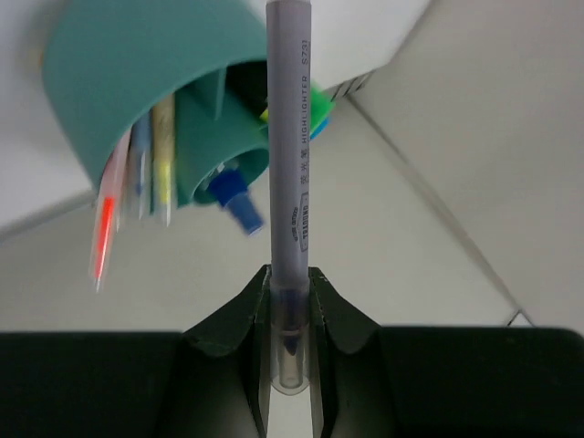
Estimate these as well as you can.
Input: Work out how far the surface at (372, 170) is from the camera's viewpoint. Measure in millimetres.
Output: 609 mm
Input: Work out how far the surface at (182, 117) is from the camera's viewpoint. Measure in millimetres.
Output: 206 mm
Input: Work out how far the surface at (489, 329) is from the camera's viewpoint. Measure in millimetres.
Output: 34 mm
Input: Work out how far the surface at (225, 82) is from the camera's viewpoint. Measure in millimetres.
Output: 223 mm
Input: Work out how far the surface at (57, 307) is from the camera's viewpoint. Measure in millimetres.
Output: 424 mm
